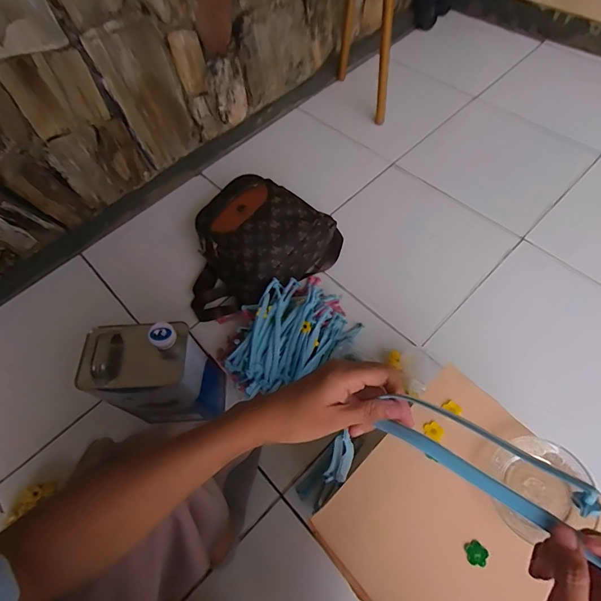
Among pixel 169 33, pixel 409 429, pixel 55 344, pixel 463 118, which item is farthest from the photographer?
pixel 463 118

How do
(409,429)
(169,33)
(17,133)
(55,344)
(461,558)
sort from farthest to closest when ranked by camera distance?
(55,344)
(169,33)
(17,133)
(461,558)
(409,429)

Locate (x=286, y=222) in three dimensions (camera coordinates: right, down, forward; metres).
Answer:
(-0.029, -0.164, 0.796)

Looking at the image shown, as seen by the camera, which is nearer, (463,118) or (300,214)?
(300,214)

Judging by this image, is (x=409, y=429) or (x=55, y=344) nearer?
(x=409, y=429)

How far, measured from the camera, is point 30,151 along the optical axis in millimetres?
783

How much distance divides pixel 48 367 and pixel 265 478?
66.6 cm

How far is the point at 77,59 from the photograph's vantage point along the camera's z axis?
2.455 feet

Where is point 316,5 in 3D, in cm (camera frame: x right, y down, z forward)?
(4.3, -81.8, 104.8)

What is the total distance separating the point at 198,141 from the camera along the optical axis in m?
1.04

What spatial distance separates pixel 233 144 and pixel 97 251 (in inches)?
18.80

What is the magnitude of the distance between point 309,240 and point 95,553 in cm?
63.4

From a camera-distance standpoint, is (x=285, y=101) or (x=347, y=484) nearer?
(x=347, y=484)

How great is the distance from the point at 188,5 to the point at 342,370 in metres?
0.93

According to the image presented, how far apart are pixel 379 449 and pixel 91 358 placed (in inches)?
17.44

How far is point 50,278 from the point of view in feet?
3.08

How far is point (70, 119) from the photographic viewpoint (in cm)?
79.6

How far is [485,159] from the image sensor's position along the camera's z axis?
1077mm

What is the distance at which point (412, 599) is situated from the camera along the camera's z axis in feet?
1.41

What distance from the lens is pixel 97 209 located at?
940 mm

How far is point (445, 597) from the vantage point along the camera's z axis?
1.379ft

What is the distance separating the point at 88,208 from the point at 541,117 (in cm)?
131.4

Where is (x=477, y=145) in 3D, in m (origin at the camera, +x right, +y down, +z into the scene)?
(0.518, -0.453, 1.103)
